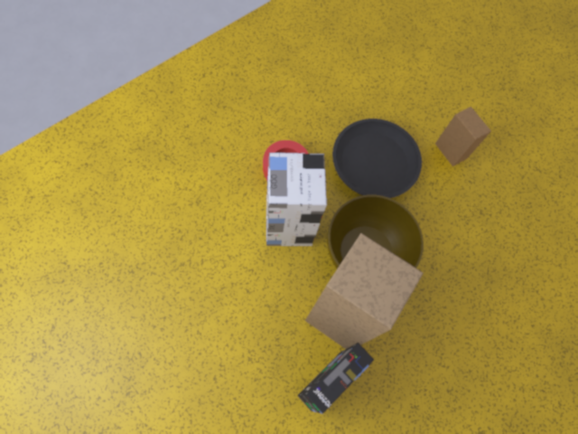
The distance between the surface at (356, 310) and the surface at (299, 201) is 10.6 centimetres.
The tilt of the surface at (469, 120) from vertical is 89 deg.
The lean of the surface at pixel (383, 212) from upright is 25 deg.
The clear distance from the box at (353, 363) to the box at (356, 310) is 0.6 centimetres.
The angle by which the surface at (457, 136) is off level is 90 deg.
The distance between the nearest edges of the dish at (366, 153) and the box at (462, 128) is 2.9 centimetres.
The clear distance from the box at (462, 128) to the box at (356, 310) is 19.7 centimetres.
